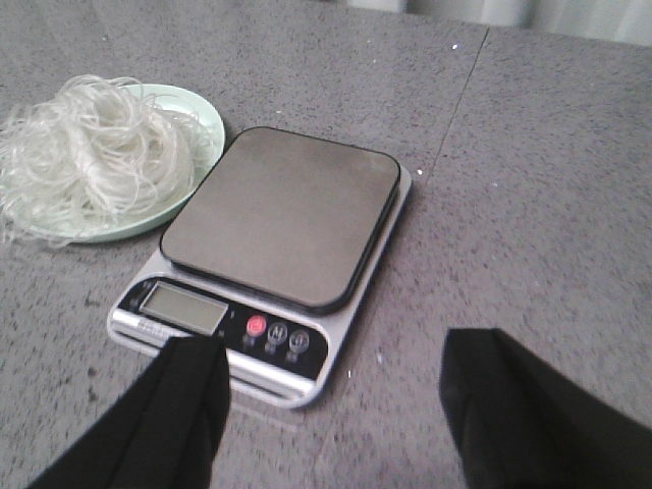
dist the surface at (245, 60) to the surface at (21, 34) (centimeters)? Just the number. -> 29.3
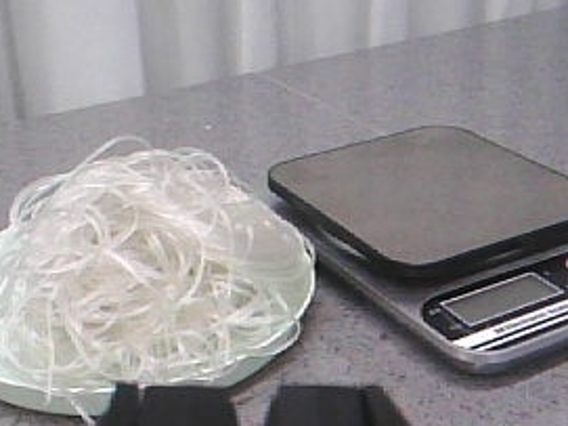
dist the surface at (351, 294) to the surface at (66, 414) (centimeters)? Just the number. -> 15.7
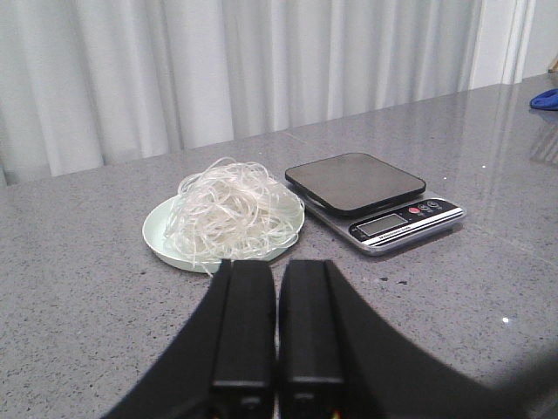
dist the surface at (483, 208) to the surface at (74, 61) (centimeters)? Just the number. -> 61.9
